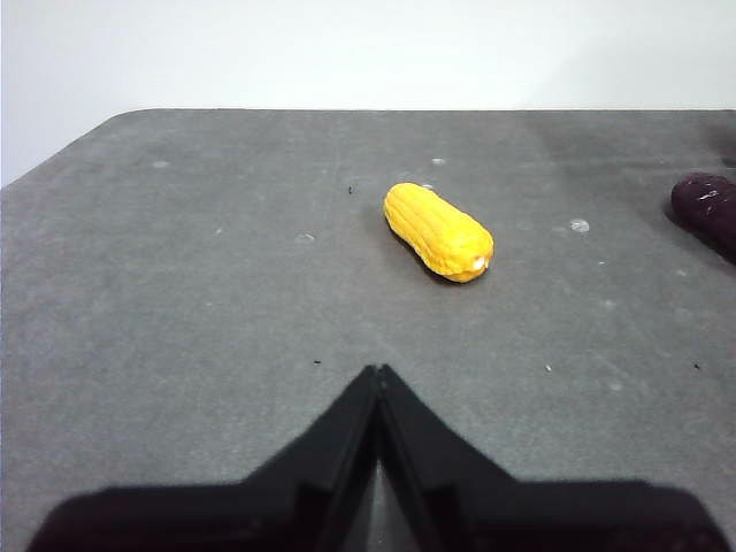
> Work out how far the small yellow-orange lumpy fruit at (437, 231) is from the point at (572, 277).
~10.5 centimeters
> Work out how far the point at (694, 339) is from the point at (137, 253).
~39.7 centimeters
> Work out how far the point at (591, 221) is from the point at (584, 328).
~15.6 centimeters
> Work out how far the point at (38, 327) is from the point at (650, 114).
~73.6 centimeters
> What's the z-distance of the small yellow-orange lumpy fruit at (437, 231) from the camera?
~36.8 centimeters
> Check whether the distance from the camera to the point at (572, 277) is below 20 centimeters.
no
